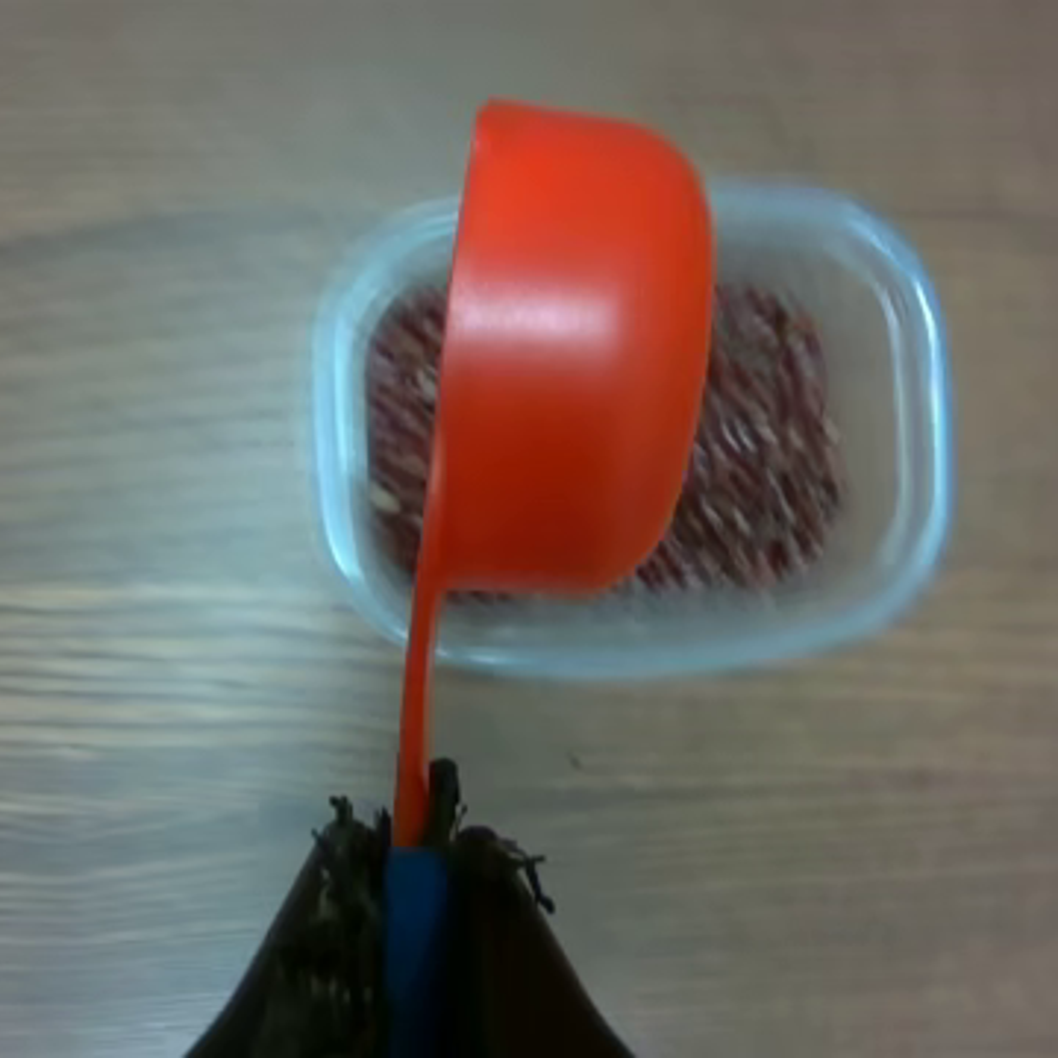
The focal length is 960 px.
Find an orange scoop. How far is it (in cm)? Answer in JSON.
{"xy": [574, 354], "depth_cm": 10.3}
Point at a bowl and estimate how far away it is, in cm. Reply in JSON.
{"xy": [803, 245], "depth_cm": 24.6}
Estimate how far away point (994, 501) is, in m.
0.314
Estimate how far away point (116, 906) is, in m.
0.302
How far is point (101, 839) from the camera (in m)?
0.302
